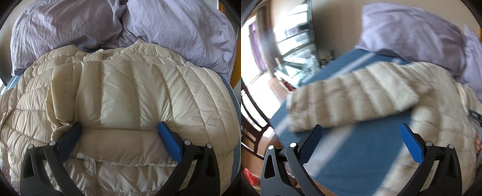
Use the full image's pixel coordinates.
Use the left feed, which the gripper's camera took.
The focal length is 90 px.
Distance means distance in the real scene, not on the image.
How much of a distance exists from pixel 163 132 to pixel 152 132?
0.01 m

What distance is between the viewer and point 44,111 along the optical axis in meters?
0.11

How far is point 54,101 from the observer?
3.06 inches

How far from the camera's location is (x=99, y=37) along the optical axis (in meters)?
0.22

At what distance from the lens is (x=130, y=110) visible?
0.10 m

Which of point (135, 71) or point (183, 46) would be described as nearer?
point (135, 71)

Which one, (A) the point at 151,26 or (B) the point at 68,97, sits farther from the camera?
(A) the point at 151,26

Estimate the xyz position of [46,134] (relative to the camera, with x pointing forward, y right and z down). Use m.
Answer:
(0.096, -0.108, 0.054)

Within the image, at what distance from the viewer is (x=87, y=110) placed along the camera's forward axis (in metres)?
0.09

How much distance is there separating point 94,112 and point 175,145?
8.5cm

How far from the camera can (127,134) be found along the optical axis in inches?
3.53

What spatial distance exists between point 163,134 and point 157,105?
36 millimetres

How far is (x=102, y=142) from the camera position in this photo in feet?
0.27

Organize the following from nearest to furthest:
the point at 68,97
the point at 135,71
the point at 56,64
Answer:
the point at 68,97 < the point at 135,71 < the point at 56,64

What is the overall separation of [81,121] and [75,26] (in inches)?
9.72

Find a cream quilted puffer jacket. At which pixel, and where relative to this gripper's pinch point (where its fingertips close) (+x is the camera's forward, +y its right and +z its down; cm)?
(128,96), offset (-2.9, 0.8, -3.8)

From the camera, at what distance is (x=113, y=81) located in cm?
10.6

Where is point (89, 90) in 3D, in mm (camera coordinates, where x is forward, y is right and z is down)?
(99, -34, -8)
